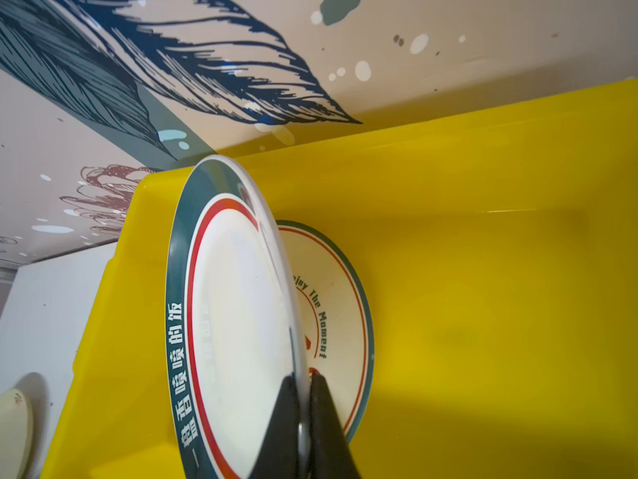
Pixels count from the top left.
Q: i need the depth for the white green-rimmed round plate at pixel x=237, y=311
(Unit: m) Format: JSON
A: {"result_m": 0.191}
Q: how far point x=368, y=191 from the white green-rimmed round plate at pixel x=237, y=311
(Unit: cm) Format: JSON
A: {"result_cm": 12.7}
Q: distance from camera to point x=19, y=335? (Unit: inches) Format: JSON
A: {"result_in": 17.3}
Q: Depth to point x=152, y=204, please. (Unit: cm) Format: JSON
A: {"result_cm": 25.7}
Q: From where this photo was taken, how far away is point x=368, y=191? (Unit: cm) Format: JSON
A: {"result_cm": 20.5}
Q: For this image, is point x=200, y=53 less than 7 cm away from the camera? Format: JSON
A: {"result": false}
